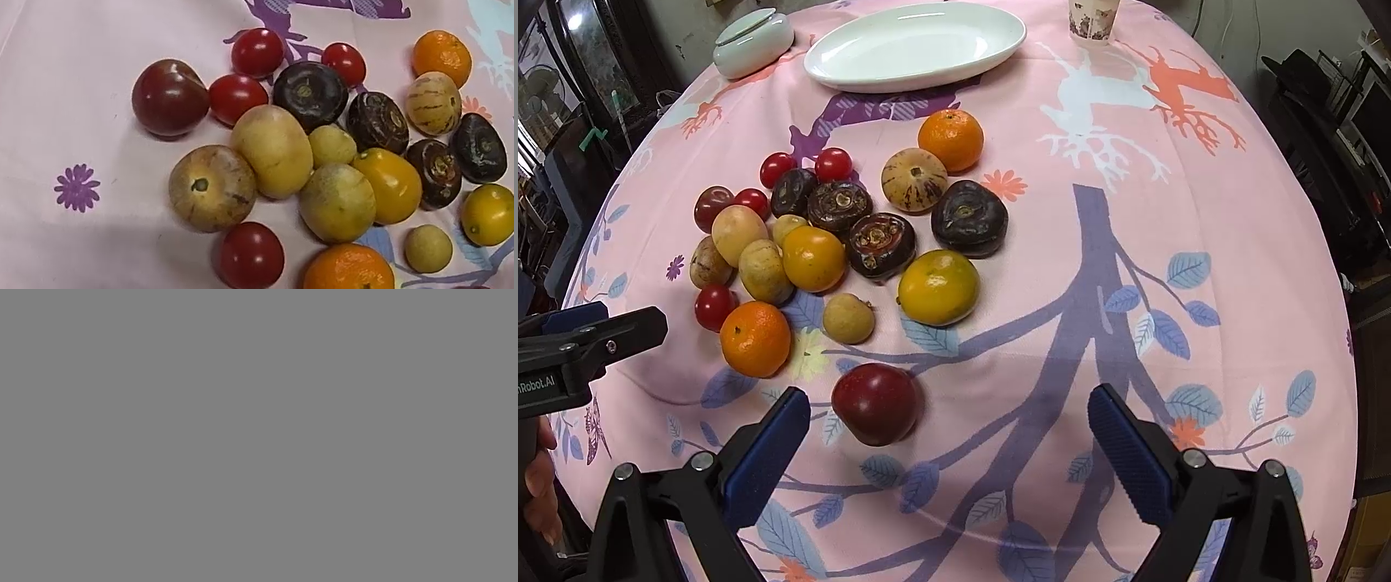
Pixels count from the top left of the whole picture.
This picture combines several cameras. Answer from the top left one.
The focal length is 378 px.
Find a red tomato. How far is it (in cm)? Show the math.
Pixel: (250, 256)
Edges: (224, 283), (274, 233)
Apparent span = sqrt((274 - 224)^2 + (283 - 233)^2) = 71 px
Physical span ≈ 3.2 cm
Depth = focal length * physical span / apparent span = 378 * 3.2 / 71 = 17.0 cm
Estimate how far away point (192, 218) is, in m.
0.171
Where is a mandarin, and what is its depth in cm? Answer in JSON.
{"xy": [347, 288], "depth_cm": 15.5}
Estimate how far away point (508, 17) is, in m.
0.293
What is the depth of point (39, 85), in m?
0.206
